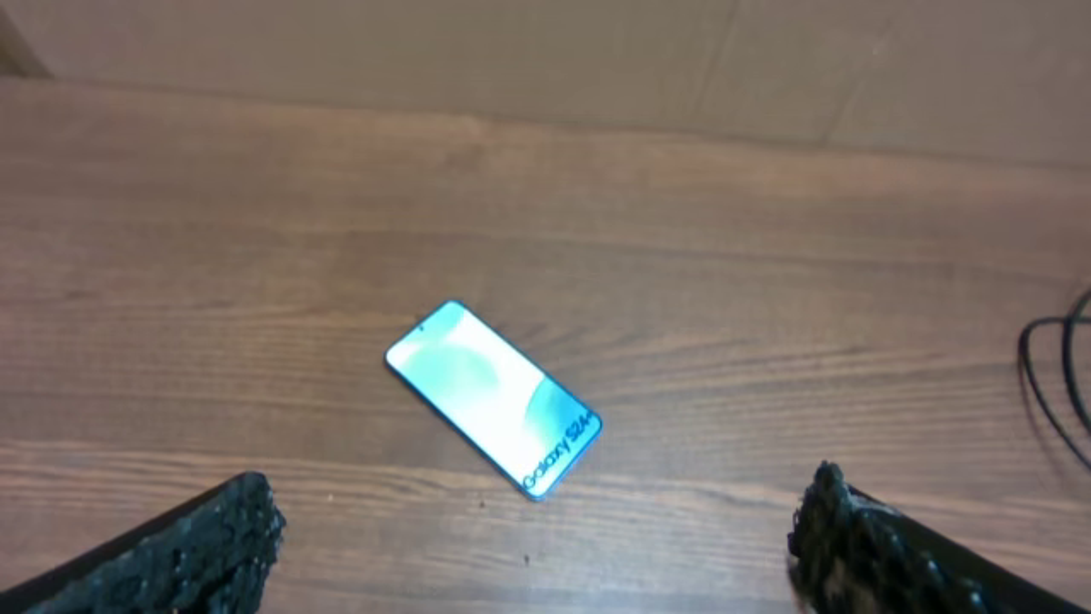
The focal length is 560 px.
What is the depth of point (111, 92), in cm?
56.8
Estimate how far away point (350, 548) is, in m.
0.349
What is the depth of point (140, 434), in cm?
37.8
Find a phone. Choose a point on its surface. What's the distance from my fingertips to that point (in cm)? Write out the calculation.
Where the fingertips would meet: at (542, 503), depth ≈ 9.5 cm
Phone: at (529, 425), depth ≈ 39.4 cm
Ahead = object depth - fingertip depth = 39.4 - 9.5 = 29.9 cm
Right of the fingertips ≈ -1.2 cm
Down from the fingertips ≈ 5.0 cm
Distance = √(ahead² + right² + down²) = √(29.9² + (-1.2)² + 5.0²) = 30.3 cm
